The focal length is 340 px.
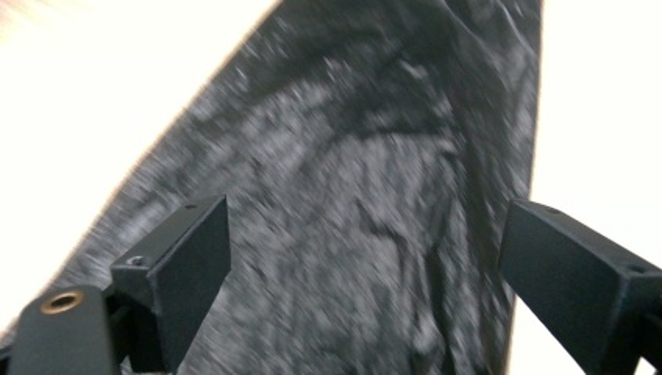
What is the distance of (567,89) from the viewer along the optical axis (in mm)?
237

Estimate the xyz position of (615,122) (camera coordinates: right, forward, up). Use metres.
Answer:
(0.186, 0.220, 0.042)

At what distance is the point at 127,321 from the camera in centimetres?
6.3

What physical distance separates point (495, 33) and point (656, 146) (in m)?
0.137

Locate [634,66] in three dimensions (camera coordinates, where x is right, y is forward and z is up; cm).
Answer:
(22.6, 25.0, 9.0)

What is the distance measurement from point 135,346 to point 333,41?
0.250 metres

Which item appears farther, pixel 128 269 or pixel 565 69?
pixel 565 69

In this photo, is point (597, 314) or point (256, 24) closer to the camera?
point (597, 314)

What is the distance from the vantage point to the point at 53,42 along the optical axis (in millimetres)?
262

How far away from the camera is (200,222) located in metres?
0.081

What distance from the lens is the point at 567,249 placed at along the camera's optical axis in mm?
73

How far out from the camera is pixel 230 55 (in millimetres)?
257

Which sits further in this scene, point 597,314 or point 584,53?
point 584,53

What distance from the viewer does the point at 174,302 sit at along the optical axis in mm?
70

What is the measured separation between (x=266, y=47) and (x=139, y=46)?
98 millimetres

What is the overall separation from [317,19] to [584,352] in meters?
0.277

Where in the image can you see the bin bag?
[359,194]

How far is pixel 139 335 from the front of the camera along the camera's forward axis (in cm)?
6.5
